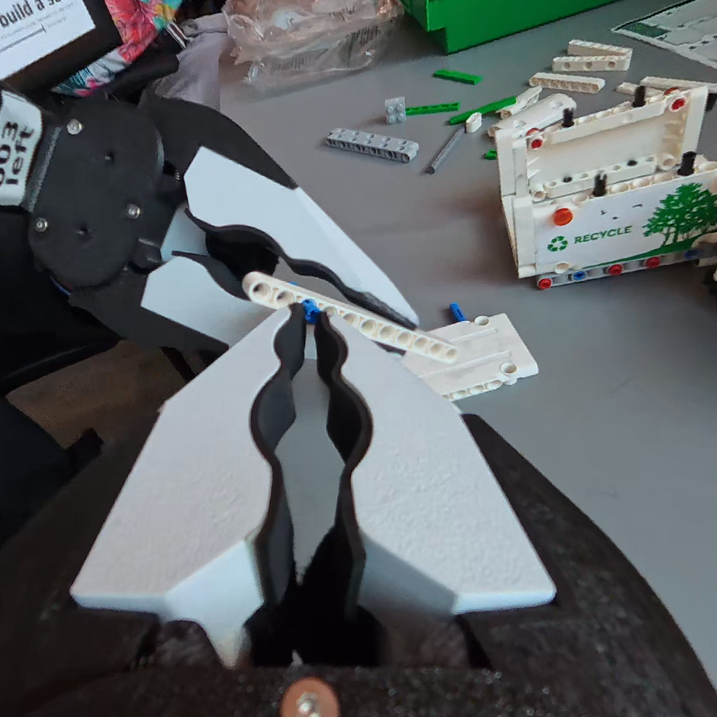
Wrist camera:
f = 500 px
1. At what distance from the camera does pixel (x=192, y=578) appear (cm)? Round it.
6 centimetres
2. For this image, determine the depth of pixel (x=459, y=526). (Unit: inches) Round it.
3 inches
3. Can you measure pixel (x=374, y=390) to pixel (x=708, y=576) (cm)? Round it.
15 centimetres
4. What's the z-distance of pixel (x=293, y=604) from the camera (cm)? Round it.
19 centimetres
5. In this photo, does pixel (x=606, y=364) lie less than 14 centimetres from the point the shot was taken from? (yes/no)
no
